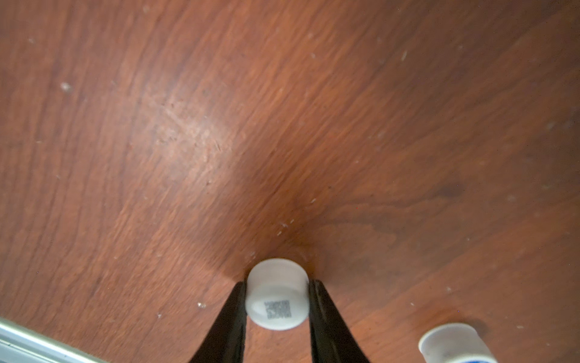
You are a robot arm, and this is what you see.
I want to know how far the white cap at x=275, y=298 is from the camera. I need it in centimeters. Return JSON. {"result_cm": 8.5}
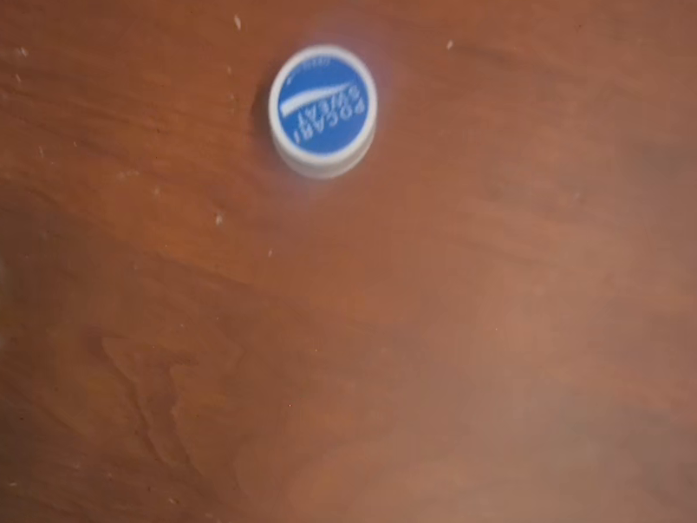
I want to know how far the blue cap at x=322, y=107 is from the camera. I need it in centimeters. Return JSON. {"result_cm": 16.6}
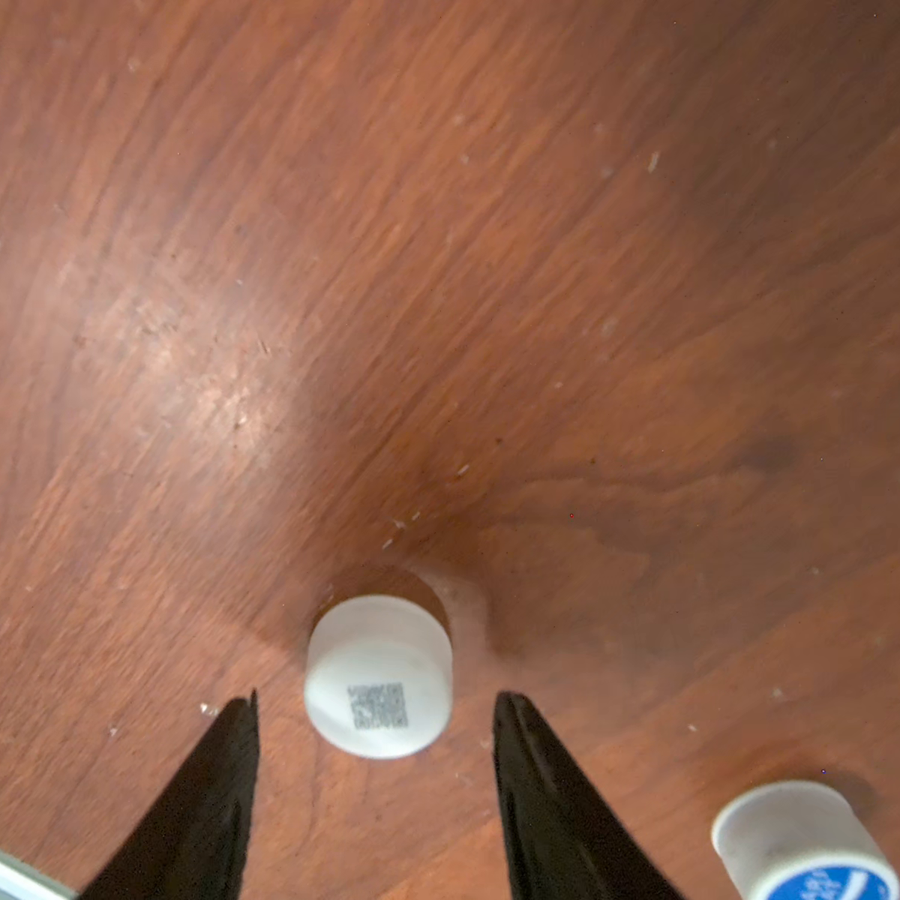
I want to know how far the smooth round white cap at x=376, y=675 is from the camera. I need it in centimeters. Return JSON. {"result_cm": 8.9}
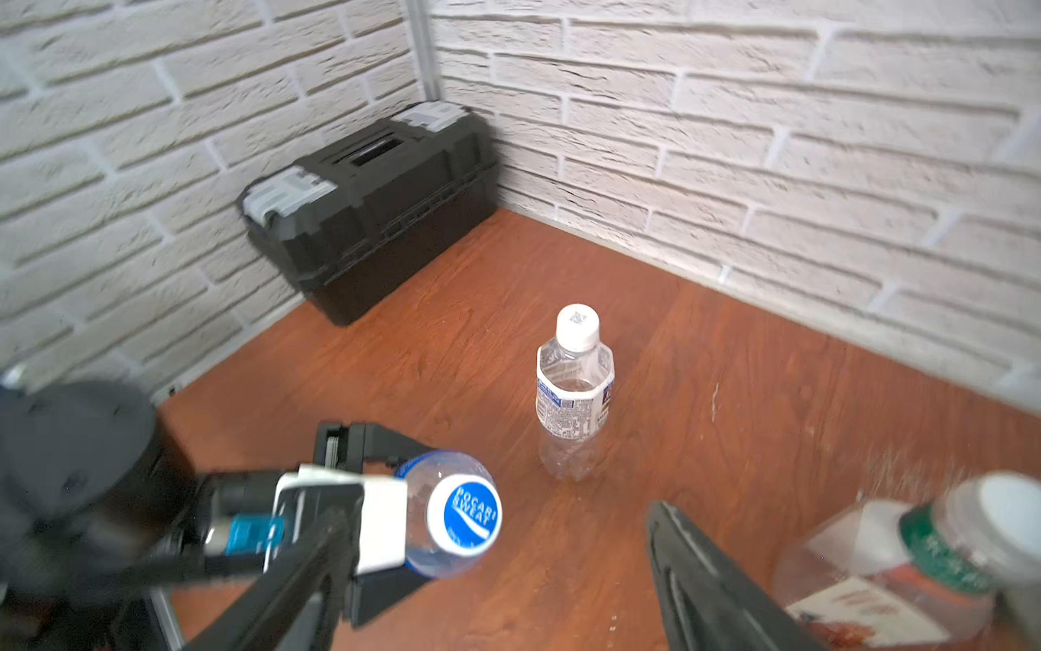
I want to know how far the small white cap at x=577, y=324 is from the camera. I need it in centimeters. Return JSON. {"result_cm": 29.5}
